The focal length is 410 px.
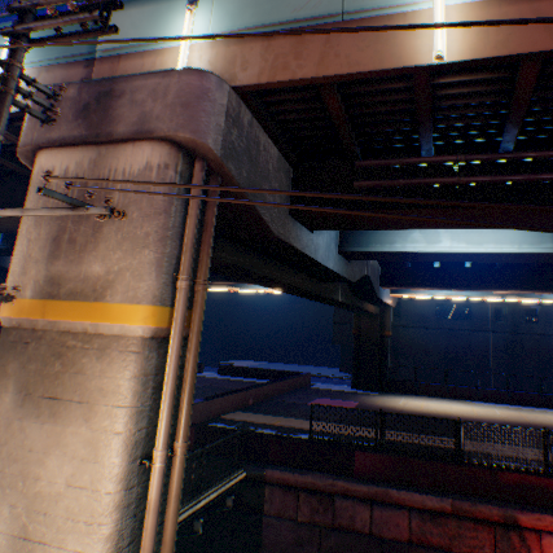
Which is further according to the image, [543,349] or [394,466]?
[543,349]

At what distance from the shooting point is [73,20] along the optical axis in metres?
5.76

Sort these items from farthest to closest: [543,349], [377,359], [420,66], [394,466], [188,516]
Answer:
[543,349]
[377,359]
[394,466]
[188,516]
[420,66]

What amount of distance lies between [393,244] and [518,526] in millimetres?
9219

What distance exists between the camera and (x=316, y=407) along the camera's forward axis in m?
26.7

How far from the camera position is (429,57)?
6376mm

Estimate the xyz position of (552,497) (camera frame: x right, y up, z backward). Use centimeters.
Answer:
(805, -637, -1201)

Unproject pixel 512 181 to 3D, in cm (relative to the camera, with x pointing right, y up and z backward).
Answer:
(523, 210, -847)

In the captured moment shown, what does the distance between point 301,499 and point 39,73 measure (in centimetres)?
1440

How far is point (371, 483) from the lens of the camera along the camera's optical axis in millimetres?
13703

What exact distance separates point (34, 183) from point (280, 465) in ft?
38.7

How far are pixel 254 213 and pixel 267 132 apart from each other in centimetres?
194

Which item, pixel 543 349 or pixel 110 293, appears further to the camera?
pixel 543 349

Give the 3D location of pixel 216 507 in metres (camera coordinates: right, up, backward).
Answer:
(-1.77, -7.20, -14.42)

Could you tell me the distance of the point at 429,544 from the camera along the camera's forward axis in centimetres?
1296

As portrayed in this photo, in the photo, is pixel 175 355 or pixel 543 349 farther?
pixel 543 349

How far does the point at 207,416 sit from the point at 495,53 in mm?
20488

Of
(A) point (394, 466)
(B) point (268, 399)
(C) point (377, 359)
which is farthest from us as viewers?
(C) point (377, 359)

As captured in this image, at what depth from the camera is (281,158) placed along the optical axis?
33.2 ft

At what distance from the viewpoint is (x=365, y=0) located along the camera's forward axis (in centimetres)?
692

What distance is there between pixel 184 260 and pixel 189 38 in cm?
405

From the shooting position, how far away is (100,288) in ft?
23.7

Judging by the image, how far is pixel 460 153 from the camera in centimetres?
926
